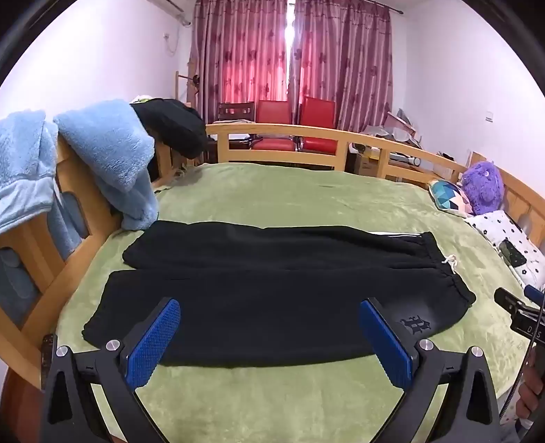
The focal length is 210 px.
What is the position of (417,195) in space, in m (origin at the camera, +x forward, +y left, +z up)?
(1.030, -0.837, 0.168)

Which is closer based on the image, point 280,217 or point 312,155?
point 280,217

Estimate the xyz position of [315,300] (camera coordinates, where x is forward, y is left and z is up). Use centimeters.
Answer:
(39.3, -8.4, -15.2)

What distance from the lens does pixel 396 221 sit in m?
0.76

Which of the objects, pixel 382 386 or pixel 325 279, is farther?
pixel 325 279

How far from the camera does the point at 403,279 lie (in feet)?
1.40

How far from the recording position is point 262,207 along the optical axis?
77.9cm

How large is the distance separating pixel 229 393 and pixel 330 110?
7.818ft

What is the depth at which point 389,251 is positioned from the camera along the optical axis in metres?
0.56

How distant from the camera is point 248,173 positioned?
105.3 centimetres

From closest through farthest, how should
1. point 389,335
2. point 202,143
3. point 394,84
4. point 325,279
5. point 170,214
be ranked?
point 389,335, point 325,279, point 170,214, point 202,143, point 394,84

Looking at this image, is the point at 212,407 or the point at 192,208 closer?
the point at 212,407

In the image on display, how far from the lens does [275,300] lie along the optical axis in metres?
0.39

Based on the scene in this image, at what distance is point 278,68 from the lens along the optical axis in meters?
1.94

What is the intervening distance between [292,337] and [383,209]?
715 millimetres

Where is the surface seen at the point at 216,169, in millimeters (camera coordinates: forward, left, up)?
(1091, 294, 278)

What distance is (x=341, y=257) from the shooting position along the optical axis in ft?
1.75

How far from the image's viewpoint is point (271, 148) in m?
1.75

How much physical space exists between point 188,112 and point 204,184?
1.131ft

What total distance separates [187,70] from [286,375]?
9.459 ft

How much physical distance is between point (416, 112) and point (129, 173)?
106.18 inches

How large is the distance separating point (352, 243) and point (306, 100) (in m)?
1.97

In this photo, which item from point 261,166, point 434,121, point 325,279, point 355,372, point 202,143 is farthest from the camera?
point 434,121
